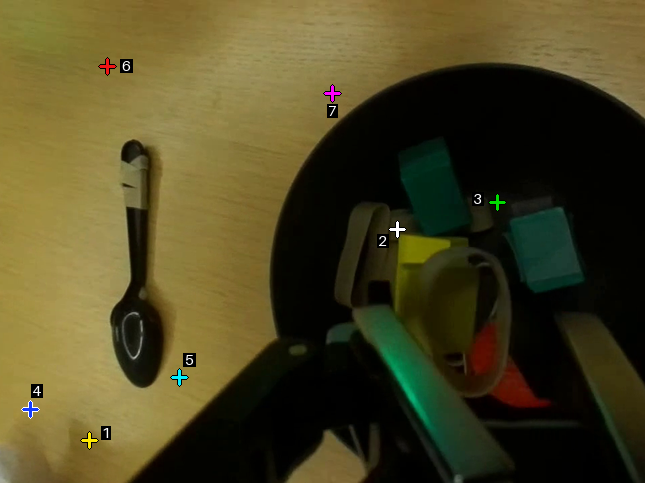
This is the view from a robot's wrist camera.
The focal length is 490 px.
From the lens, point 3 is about 246mm away.
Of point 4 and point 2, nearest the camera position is point 2.
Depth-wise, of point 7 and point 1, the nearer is point 7.
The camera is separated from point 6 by 353mm.
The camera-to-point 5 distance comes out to 312mm.
